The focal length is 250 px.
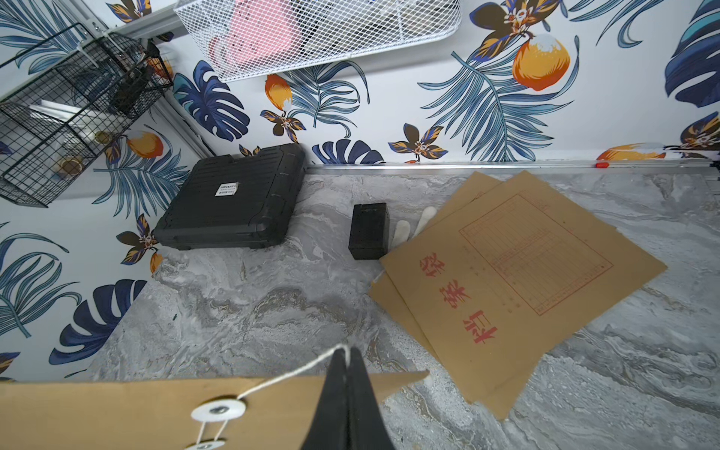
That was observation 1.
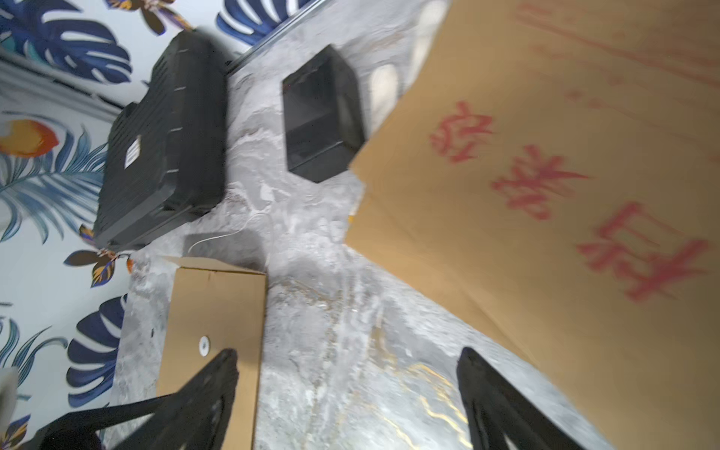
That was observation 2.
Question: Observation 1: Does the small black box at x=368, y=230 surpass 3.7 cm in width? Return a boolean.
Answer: True

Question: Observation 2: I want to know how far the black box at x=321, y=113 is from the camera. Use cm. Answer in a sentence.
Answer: I'd estimate 23.3 cm.

